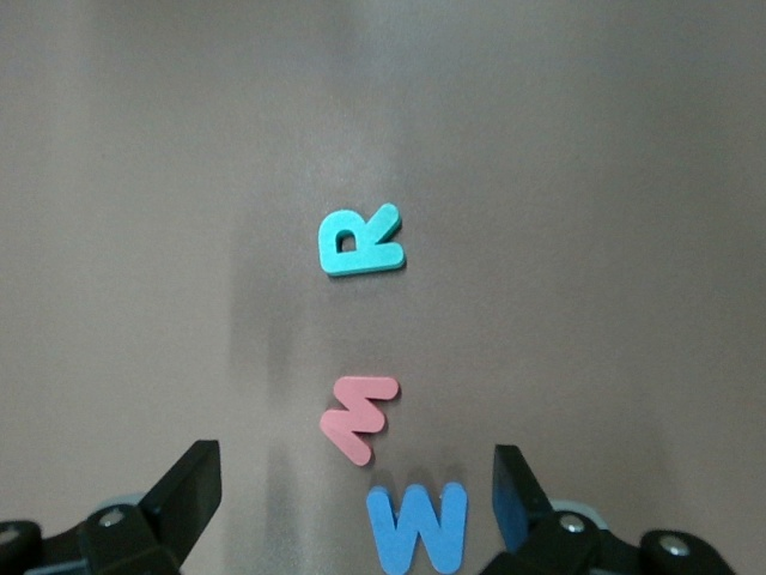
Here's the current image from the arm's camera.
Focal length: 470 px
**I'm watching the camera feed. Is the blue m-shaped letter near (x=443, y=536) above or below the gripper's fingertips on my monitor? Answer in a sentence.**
The blue m-shaped letter near (x=443, y=536) appears below the gripper's fingertips in the image.

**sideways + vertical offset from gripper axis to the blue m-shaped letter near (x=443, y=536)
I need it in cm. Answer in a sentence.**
To center the blue m-shaped letter near (x=443, y=536) on the tool axis, the gripper moves 3.2 centimetres right and 3.2 centimetres down.

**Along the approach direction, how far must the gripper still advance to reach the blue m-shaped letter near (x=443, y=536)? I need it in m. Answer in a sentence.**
Only counting the approach direction, the blue m-shaped letter near (x=443, y=536) is forward of the fingertip plane by 0.009 metres.

